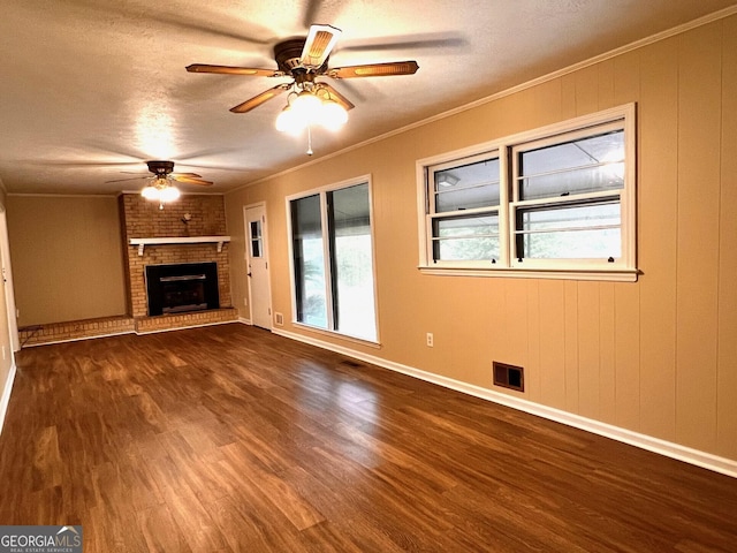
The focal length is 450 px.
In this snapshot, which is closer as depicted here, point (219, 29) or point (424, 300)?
point (219, 29)

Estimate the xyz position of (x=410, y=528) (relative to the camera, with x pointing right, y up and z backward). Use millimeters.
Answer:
(189, -1132, -2025)

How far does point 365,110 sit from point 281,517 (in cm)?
287

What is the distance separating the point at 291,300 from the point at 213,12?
459 centimetres

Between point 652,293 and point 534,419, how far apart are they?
1.18 m

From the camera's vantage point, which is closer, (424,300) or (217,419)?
(217,419)

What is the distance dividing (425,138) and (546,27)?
1694mm

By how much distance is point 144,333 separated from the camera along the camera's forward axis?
23.5 ft

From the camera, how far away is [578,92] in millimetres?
2844

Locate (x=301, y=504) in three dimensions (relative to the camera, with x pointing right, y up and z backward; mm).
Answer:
(-338, -1141, -2260)

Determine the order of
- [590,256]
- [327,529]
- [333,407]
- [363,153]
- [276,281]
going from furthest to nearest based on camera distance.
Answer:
[276,281]
[363,153]
[333,407]
[590,256]
[327,529]

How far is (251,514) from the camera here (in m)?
2.19

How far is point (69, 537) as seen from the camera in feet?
6.81

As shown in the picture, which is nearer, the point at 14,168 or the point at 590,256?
the point at 590,256

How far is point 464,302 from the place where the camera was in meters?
3.74

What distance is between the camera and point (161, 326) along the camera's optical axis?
24.0ft

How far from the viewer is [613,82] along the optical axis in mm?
2678

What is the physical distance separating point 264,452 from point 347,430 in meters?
0.58

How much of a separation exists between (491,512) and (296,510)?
0.93m

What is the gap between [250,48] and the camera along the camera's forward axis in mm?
2395

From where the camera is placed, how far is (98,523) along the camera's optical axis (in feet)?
7.06

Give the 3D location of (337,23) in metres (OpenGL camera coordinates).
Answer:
(-0.15, 1.23, -2.18)

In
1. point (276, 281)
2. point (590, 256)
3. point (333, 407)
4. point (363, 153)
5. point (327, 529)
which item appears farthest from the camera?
point (276, 281)
